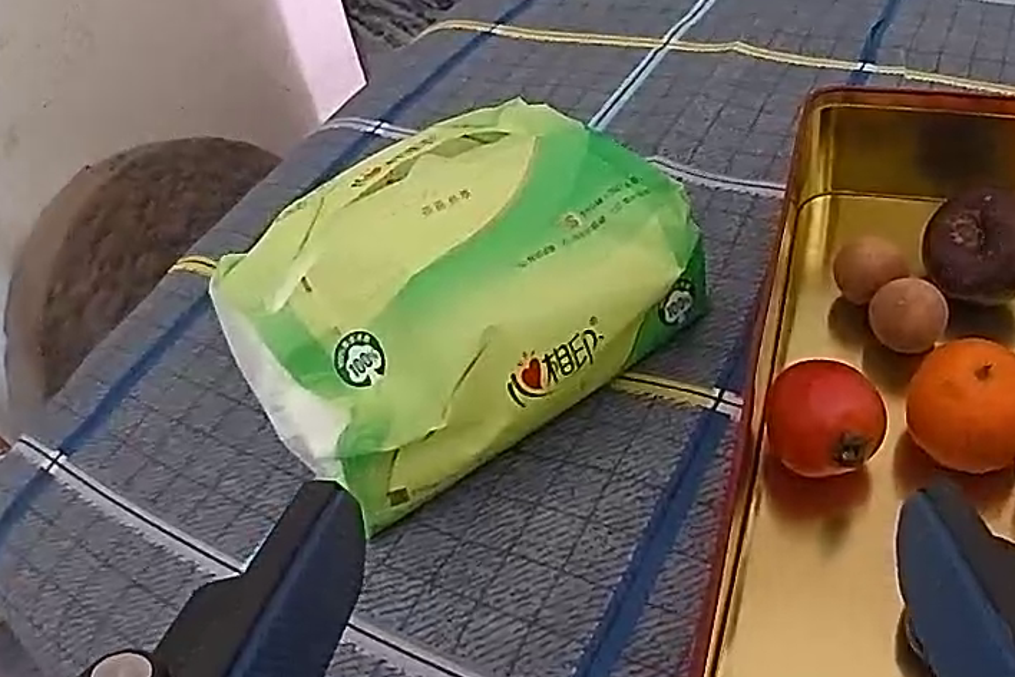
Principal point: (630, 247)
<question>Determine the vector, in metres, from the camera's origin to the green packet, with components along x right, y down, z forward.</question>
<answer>(-0.039, 0.001, 0.242)</answer>
